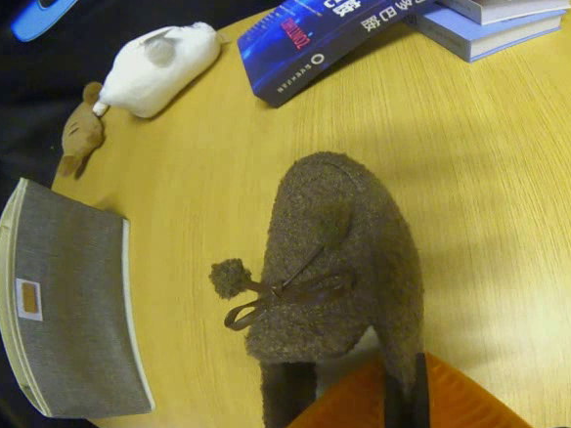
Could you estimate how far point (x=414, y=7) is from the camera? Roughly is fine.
24 cm
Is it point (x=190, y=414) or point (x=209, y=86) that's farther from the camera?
point (x=209, y=86)
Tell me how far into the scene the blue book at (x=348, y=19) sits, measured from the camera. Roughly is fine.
25 cm
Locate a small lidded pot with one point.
not in view
